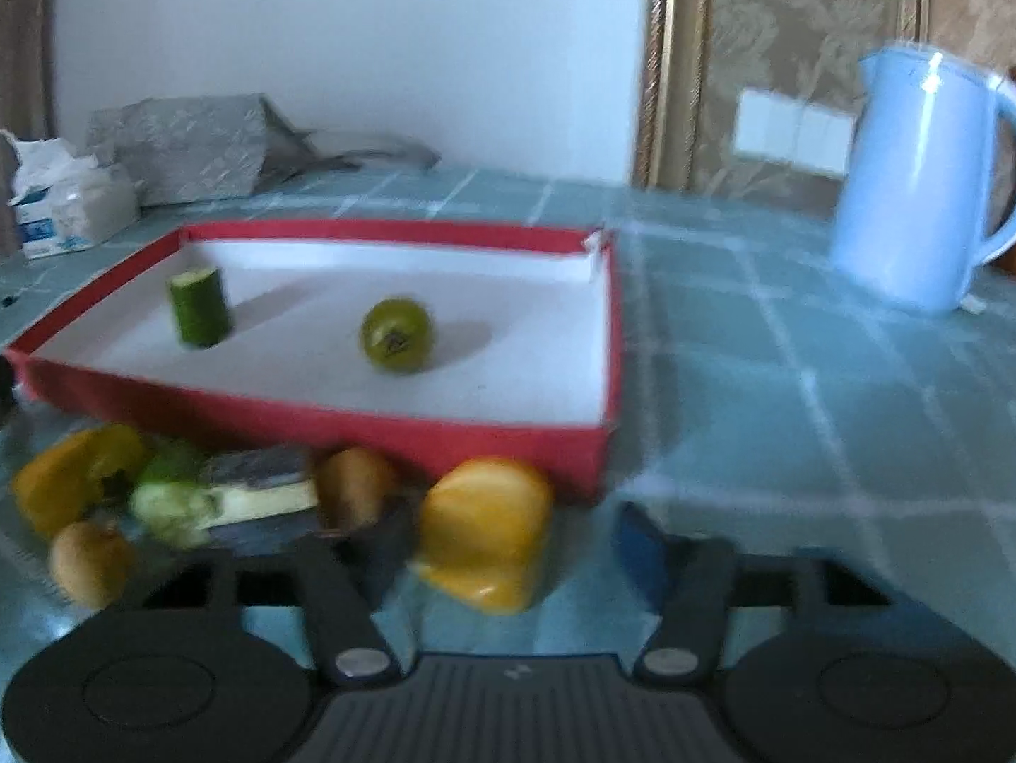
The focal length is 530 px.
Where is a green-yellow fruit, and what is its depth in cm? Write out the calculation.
Location: (396, 338)
Edges: (360, 335), (433, 335)
Size in the image = 433 - 360 = 73 px
Physical size ≈ 3.3 cm
Depth = focal length * physical size / size in the image = 530 * 3.3 / 73 = 24.0 cm
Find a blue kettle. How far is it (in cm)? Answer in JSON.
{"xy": [911, 216], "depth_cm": 34.1}
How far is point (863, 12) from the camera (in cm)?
45.6
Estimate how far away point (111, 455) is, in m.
0.146
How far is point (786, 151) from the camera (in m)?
0.592
